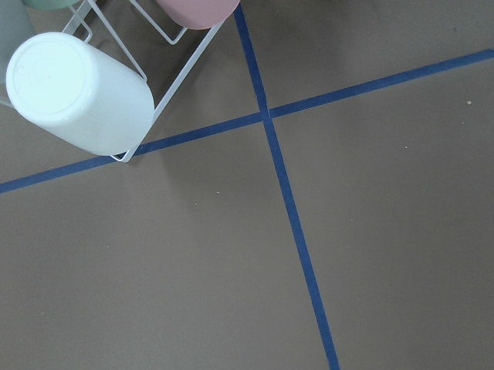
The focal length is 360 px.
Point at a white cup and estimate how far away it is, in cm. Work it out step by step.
Location: (71, 89)
Endpoints: (57, 135), (103, 52)
Apparent size = sqrt((103 - 57)**2 + (135 - 52)**2) = 95 px
True size ~ 6.1 cm
Depth = focal length * true size / apparent size = 360 * 6.1 / 95 = 23.1 cm
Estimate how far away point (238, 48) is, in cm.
36.9
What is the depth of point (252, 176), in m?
0.364
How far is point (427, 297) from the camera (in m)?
0.350
